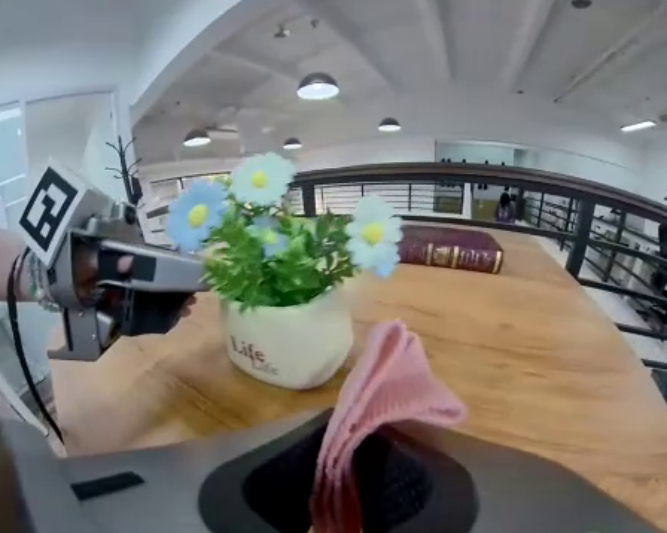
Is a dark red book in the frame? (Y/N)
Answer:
Y
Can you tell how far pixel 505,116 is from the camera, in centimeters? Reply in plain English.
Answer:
Roughly 376.2 centimetres.
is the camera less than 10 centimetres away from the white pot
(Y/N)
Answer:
N
